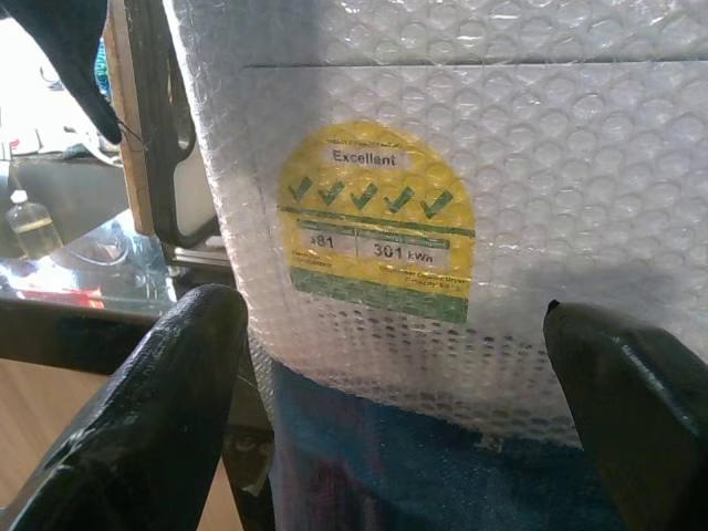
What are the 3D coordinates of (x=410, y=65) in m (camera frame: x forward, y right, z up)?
(0.136, 0.015, 0.061)

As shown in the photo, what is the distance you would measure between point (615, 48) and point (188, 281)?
45.2cm

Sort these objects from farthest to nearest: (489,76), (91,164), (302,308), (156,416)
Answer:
(91,164) > (302,308) > (489,76) > (156,416)

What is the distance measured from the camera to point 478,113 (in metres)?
0.136

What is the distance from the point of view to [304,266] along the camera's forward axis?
204mm

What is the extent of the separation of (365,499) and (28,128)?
98.9cm

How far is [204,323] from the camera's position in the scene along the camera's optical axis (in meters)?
0.078

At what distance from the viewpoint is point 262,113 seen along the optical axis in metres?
0.162

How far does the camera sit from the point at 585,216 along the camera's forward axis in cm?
14.2

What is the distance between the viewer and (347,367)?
0.777 ft

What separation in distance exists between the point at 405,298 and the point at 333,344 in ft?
0.180

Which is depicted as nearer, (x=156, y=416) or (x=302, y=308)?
(x=156, y=416)

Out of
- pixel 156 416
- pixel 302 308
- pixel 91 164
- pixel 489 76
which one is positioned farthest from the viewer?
pixel 91 164

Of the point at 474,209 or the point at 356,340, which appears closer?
the point at 474,209

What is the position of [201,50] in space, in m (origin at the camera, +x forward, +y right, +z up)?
(0.158, -0.056, 0.076)

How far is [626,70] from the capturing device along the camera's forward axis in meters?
0.120

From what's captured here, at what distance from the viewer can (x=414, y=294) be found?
0.188 meters

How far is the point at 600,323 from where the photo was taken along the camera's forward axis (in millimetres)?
79

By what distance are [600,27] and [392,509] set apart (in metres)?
0.269

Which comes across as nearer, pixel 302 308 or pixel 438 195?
pixel 438 195

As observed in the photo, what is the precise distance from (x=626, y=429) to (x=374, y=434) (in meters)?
0.204

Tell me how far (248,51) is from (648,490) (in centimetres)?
15.7

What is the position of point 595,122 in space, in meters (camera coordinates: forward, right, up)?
(0.128, 0.067, 0.041)
